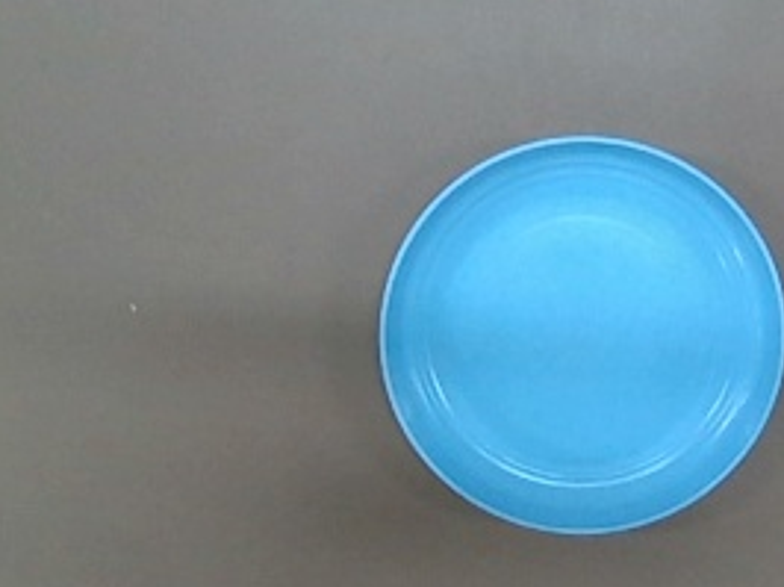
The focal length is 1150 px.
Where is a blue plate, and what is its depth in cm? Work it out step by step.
Position in the image: (585, 299)
Edge pixels: (583, 140), (583, 532)
Size in pixels = 532 - 140 = 392 px
Physical size ≈ 19.4 cm
Distance = focal length * physical size / size in pixels = 1150 * 19.4 / 392 = 56.9 cm
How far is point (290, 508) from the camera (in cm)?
59.4
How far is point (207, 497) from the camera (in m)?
0.592
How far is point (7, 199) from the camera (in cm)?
56.1
